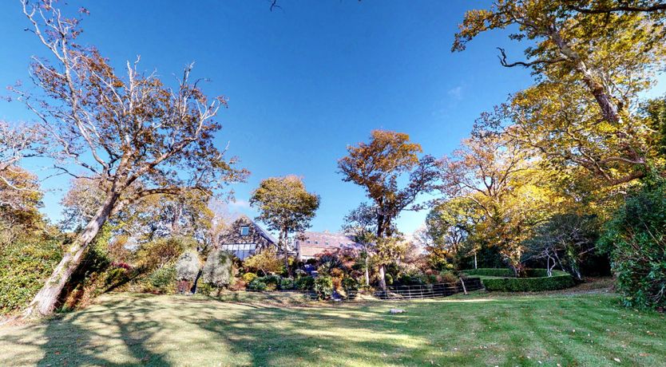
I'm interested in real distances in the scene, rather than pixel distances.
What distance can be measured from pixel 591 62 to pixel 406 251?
51.0 ft

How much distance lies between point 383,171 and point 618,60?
42.0 ft

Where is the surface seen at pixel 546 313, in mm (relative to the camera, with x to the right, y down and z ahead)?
(6461, 3949, 7656)

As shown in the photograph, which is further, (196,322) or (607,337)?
(196,322)

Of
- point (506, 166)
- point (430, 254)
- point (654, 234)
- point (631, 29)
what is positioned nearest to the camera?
point (654, 234)

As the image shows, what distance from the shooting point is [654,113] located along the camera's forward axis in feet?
35.0

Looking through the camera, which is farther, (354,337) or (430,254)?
(430,254)

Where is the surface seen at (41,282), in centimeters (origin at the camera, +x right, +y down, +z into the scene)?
(-1093, 369, 948)

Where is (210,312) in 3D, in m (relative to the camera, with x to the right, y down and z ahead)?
(-5.14, 5.41, 10.62)

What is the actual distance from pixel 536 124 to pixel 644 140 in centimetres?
334

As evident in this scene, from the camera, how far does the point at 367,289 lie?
17906mm

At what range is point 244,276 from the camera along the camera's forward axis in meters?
19.9

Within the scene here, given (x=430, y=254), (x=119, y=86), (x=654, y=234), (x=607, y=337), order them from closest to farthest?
(x=607, y=337) < (x=654, y=234) < (x=119, y=86) < (x=430, y=254)

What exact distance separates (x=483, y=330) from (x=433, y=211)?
97.9 ft

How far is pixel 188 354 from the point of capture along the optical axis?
5262 millimetres

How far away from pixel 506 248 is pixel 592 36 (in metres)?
13.7

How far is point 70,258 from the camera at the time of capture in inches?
391

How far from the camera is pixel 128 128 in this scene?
11.9 meters

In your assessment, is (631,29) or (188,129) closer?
(631,29)

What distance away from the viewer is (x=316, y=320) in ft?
30.5

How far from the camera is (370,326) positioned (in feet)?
25.8

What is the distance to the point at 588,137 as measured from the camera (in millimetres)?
10734

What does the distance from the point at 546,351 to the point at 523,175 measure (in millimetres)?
18017
